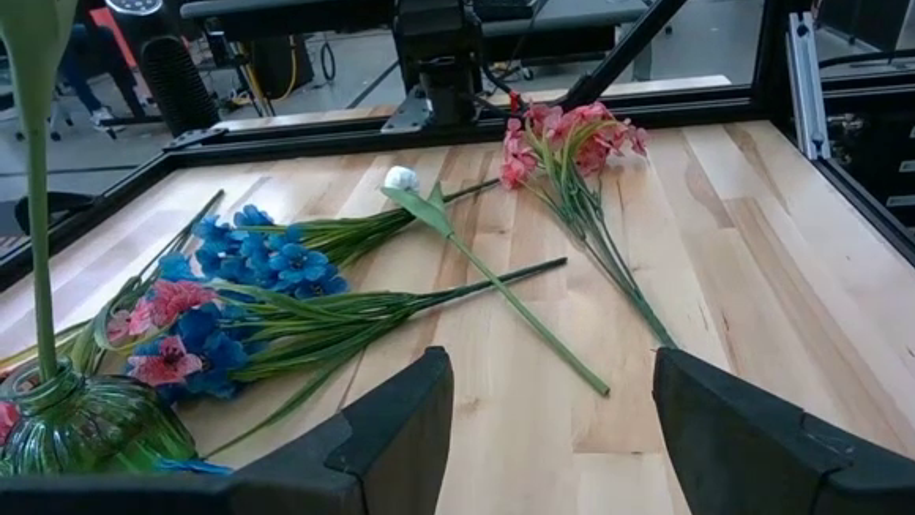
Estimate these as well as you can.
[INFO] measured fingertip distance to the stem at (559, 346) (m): 0.20
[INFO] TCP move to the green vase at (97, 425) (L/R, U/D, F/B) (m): left: 0.20, then down: 0.09, then forward: 0.10
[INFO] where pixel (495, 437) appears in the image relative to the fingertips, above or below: below
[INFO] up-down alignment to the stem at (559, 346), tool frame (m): down: 0.09
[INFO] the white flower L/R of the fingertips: left
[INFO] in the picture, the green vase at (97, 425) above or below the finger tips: below
